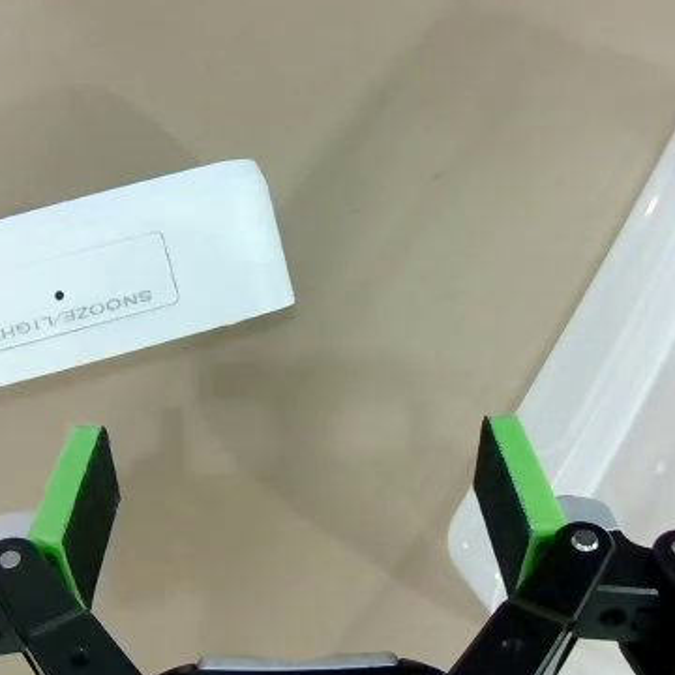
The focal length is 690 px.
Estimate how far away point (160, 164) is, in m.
0.268
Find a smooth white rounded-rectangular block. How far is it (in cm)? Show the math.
Position in the image: (149, 263)
Opposite edges: (52, 207), (93, 361)
Size in pixels = √((93 - 52)² + (361 - 207)²) = 159 px
Real size ≈ 4.6 cm
Depth = focal length · real size / size in pixels = 690 · 4.6 / 159 = 20.0 cm
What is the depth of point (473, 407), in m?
0.274
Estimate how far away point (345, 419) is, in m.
0.265
